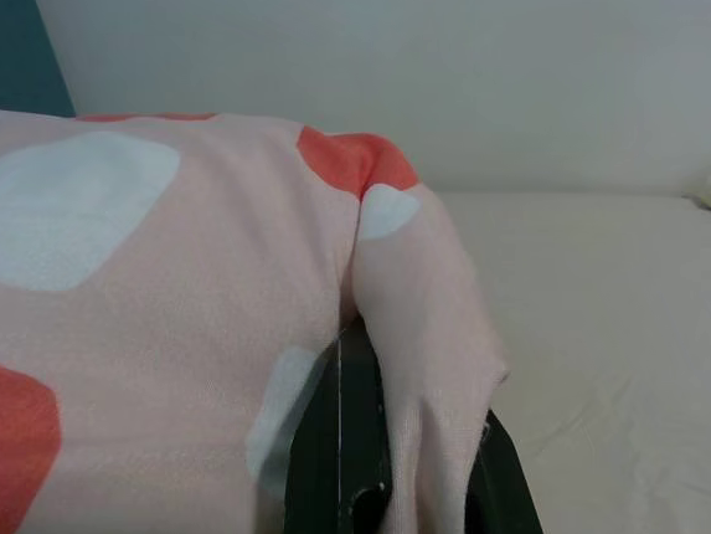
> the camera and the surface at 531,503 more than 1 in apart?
yes
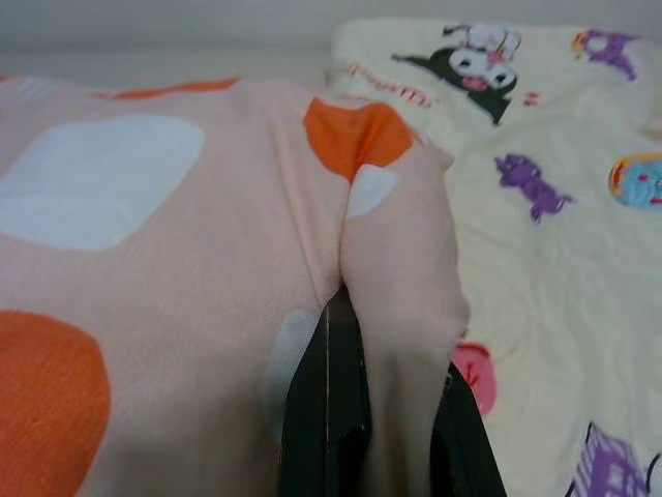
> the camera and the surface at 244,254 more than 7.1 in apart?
no
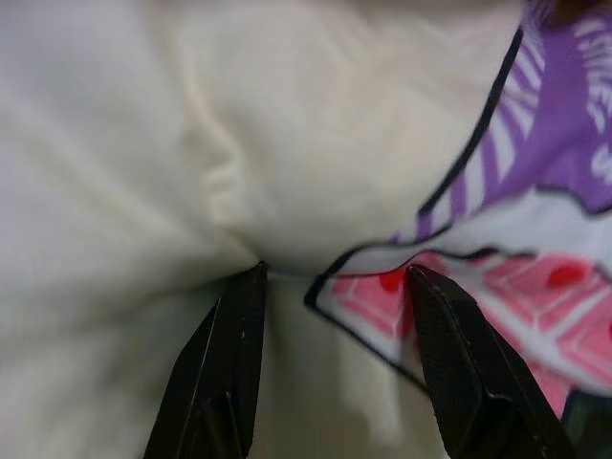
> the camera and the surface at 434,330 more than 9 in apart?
no
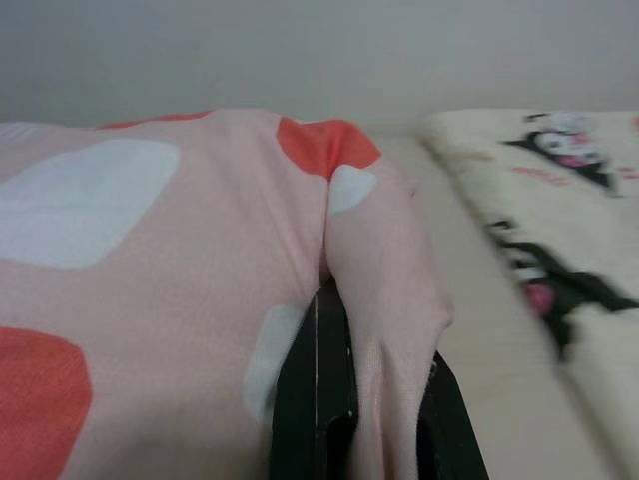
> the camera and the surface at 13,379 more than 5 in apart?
no
